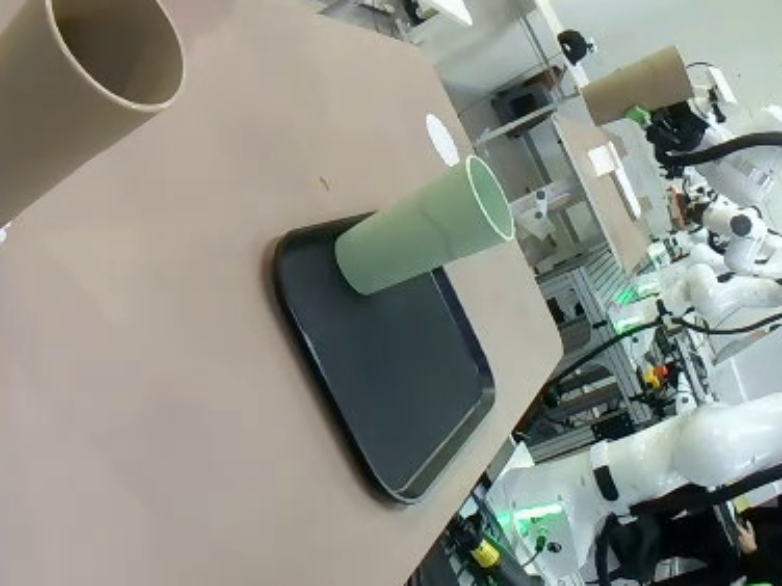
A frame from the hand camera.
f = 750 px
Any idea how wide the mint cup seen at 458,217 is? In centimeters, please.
It measures about 6.6 cm.
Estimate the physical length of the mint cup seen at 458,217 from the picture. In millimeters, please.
About 171 mm, I think.
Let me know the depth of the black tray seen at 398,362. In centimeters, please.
It's roughly 74.2 cm from the lens.
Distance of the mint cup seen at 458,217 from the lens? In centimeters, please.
Estimated at 64.6 cm.
